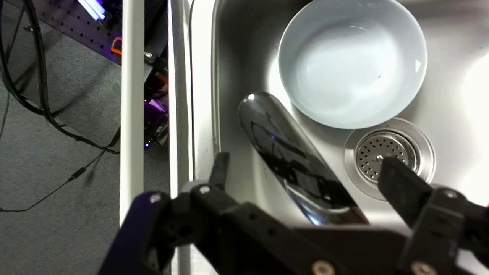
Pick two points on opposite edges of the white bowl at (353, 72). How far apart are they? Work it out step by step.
Actual size ≈ 17.6 cm
Edges: (279, 64), (426, 64)
Size in pixels = 426 - 279 = 147 px
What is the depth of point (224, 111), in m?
0.31
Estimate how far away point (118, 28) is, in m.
0.51
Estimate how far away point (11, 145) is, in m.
1.50
